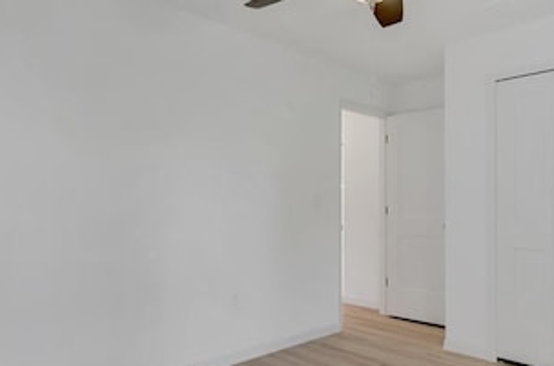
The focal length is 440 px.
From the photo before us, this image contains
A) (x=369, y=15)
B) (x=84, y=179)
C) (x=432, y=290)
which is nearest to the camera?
(x=84, y=179)

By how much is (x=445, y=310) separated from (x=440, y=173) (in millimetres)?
1318

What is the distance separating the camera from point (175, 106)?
3084 millimetres

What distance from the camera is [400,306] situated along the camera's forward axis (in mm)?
4586

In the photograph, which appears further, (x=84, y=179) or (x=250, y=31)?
(x=250, y=31)

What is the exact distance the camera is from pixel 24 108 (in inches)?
95.2

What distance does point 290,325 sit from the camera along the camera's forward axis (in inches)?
147

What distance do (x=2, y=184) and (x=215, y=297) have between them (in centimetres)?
158

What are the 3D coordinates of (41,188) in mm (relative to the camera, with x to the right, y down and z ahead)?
(-1307, 41, 2450)

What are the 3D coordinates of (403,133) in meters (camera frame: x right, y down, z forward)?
(1.33, -0.50, 4.63)

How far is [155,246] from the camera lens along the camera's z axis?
115 inches

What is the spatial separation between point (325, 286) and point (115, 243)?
6.69 ft

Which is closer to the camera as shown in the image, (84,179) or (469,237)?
(84,179)

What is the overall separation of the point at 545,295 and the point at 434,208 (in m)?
1.43

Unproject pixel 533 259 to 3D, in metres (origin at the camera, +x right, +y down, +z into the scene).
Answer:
(1.88, 0.57, 3.18)

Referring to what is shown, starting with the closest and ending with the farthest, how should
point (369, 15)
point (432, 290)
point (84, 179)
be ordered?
point (84, 179), point (369, 15), point (432, 290)

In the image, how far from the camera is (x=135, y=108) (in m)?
2.88

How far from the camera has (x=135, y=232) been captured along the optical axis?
2.83 metres

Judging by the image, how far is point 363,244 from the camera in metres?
5.11

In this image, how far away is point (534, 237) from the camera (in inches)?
125

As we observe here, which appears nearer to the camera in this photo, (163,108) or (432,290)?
(163,108)

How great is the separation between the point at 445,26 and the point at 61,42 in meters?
2.62

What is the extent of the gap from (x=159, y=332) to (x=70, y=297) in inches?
25.4
